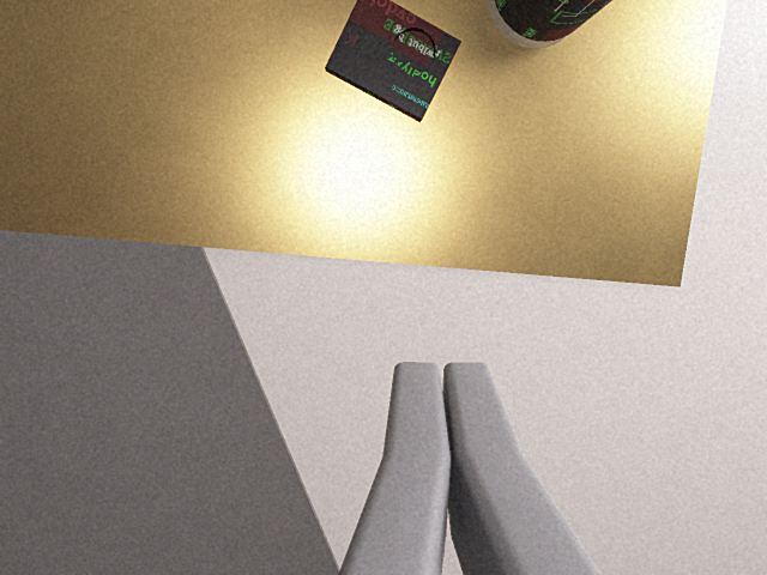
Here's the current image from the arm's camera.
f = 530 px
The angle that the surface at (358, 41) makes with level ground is 0°.
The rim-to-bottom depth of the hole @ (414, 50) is 0.6 cm.
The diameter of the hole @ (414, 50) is 2.9 cm.
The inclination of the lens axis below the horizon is 81°.
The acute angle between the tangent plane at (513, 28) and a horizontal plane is 90°.
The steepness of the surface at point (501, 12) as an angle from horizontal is 90°.
